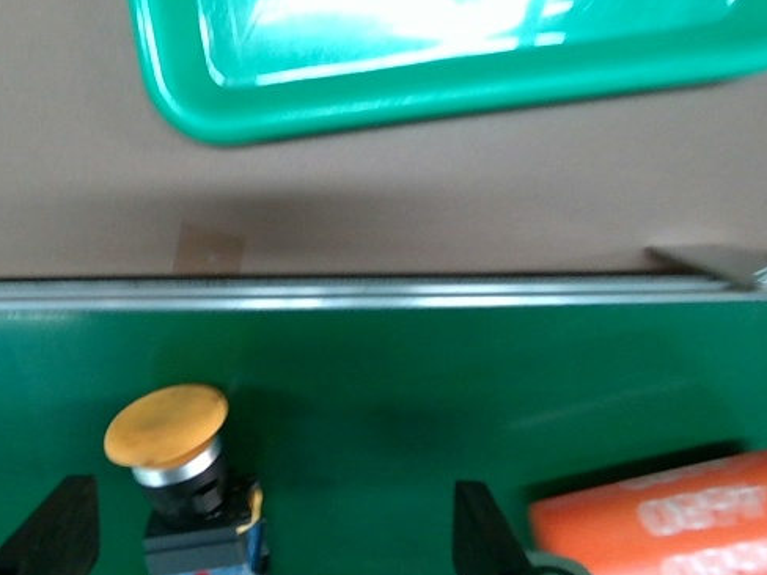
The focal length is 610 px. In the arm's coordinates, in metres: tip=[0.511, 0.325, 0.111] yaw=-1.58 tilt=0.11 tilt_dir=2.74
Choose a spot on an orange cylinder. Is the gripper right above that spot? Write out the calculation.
Orange cylinder: at (679, 530)
Where the gripper would land: (294, 420)
Gap right in the picture ≈ 0.121 m
Gap up in the picture ≈ -0.025 m
Picture right, in the arm's axes = (cos(yaw), sin(yaw)) = (cos(-1.58), sin(-1.58)) = (-0.009, -1.000)
Picture up, in the arm's axes = (-sin(yaw), cos(yaw)) = (1.000, -0.009)
Move = gap right · picture right + gap up · picture up = 0.121 · (-0.009, -1.000) + (-0.025) · (1.000, -0.009) = (-0.026, -0.121) m
Target = tip + move = (0.511, 0.325) + (-0.026, -0.121) = (0.485, 0.204) m
Length of the move = √((-0.026)² + (-0.121)²) = 0.124 m
Lined up (within 0.02 m)? 0.124 ≥ 0.02, so no
